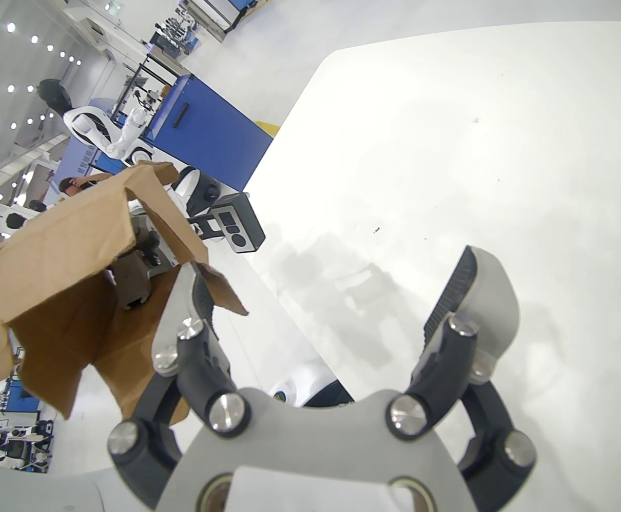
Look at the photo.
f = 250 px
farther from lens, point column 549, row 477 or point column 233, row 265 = Point column 233, row 265
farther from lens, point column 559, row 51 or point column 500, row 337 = Point column 559, row 51
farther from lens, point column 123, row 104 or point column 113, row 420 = Point column 123, row 104
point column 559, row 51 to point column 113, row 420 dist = 148.6 inches
